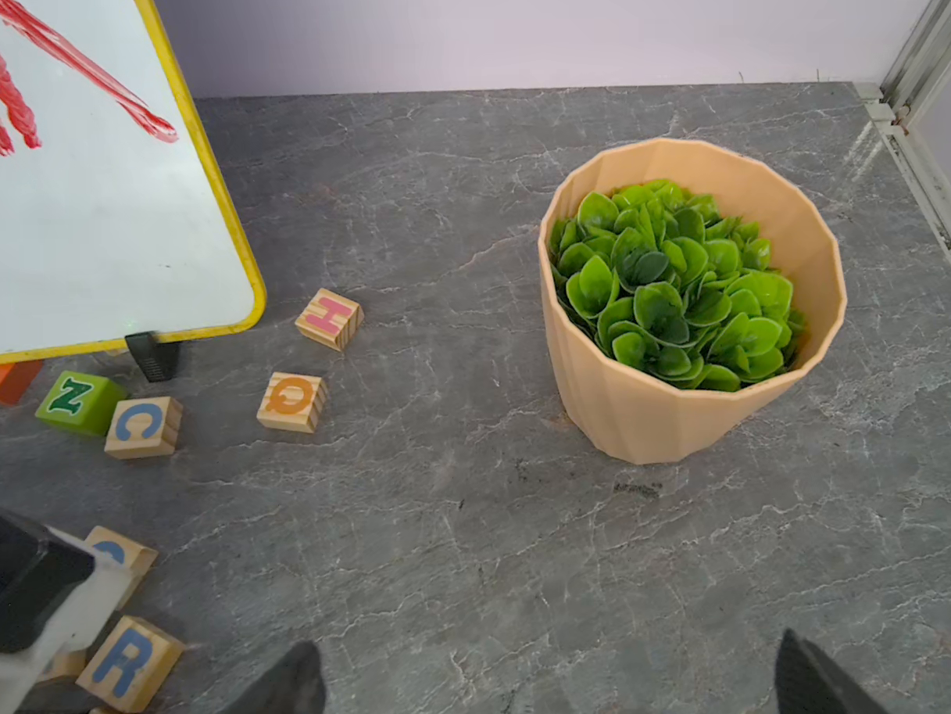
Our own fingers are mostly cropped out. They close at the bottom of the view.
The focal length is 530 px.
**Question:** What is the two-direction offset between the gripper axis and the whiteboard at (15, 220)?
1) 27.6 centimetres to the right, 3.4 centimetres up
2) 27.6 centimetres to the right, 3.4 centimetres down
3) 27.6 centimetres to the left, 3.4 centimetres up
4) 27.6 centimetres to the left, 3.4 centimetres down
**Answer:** 3

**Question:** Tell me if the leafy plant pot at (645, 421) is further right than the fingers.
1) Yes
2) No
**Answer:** 1

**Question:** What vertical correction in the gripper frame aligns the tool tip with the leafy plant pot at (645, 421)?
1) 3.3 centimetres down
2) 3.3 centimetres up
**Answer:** 1

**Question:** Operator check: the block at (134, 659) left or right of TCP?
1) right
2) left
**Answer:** 2

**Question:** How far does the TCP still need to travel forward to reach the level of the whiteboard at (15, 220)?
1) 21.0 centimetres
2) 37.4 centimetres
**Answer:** 1

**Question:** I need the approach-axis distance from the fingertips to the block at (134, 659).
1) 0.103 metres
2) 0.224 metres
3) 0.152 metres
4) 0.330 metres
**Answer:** 1

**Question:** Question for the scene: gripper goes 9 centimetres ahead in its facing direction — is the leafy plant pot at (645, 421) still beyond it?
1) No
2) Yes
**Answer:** 2

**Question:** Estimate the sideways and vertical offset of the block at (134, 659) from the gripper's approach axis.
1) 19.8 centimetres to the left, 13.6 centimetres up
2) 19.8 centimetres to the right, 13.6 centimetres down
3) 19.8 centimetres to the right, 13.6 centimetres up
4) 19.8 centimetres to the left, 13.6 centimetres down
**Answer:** 4

